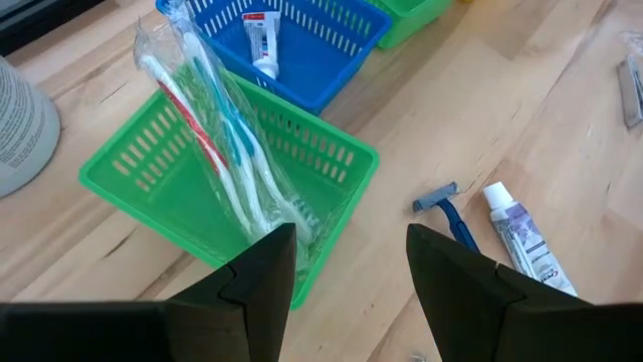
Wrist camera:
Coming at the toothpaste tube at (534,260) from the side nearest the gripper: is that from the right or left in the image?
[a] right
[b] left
b
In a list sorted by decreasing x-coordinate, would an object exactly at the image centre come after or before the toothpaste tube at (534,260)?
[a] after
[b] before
a
